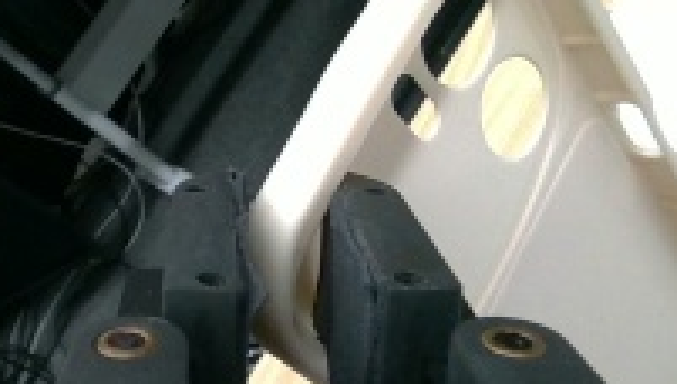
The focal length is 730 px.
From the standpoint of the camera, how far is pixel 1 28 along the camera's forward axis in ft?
5.238

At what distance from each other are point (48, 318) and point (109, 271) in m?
0.210

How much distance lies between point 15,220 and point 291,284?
1589 millimetres

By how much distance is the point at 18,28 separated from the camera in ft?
5.289

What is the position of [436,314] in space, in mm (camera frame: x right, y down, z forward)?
(10, 14, 82)

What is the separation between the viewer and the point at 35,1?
5.336ft

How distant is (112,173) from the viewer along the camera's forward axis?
72.67 inches

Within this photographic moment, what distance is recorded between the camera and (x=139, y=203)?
67.55 inches

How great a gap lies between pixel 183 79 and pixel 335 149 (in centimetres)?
192.1

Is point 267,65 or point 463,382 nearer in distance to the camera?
point 463,382

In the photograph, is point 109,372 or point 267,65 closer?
point 109,372

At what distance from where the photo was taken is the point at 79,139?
72.24 inches

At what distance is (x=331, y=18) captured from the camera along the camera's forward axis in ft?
5.605

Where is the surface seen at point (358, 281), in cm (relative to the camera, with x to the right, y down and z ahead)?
(0.2, 1.0, 8.6)

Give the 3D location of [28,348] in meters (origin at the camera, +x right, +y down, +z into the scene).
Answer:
(-0.745, 0.376, 1.660)

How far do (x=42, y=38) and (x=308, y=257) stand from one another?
1724 millimetres

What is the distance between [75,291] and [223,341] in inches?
67.93

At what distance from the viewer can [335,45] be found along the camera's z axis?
1645 millimetres

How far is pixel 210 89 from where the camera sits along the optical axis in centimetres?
184.2

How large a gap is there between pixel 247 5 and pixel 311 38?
1.134 ft
